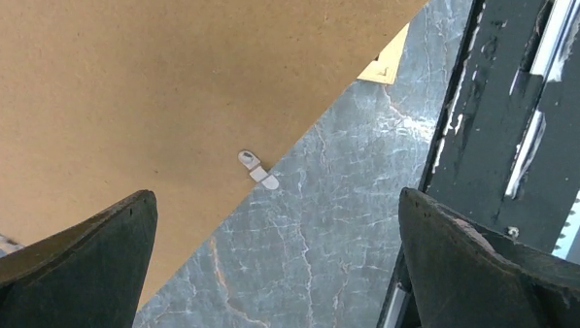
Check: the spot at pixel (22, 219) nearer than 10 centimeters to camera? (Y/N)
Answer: N.
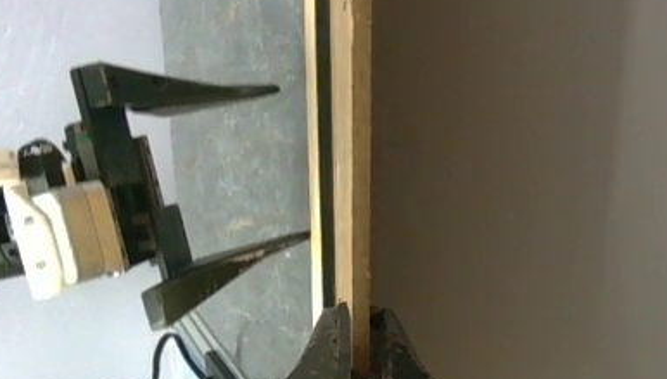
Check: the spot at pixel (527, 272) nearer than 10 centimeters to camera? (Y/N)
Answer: N.
